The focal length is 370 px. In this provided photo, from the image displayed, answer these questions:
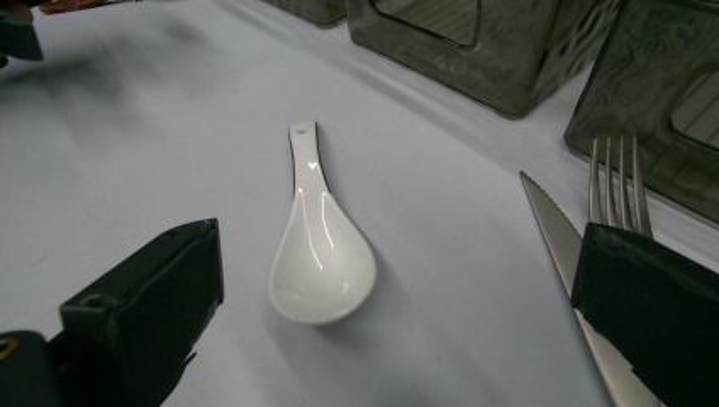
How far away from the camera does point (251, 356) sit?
0.469 feet

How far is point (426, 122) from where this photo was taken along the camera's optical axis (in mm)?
213

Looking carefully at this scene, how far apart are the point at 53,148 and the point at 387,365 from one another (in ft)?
0.855

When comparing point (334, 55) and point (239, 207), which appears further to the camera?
point (334, 55)

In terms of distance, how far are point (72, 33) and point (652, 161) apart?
18.88 inches

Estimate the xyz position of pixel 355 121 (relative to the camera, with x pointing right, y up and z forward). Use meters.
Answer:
(-0.002, 0.049, 0.221)

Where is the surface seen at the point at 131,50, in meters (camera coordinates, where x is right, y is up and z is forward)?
(-0.200, 0.135, 0.322)

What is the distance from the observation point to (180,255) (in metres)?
0.068

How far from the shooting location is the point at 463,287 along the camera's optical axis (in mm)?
149

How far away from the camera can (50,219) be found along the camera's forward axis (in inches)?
8.04

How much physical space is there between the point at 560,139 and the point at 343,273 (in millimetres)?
135

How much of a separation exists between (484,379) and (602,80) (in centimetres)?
13.0

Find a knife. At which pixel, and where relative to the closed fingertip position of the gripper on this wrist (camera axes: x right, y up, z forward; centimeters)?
(560,229), offset (7.8, -0.5, 4.6)

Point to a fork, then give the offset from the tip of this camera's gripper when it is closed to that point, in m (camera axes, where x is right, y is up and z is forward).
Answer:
(619, 182), offset (0.106, 0.016, 0.049)

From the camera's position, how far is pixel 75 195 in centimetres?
21.4

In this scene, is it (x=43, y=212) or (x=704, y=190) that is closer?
(x=704, y=190)

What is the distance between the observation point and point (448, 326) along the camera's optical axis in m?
0.141

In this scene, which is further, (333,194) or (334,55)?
(334,55)

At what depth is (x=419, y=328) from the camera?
0.465ft
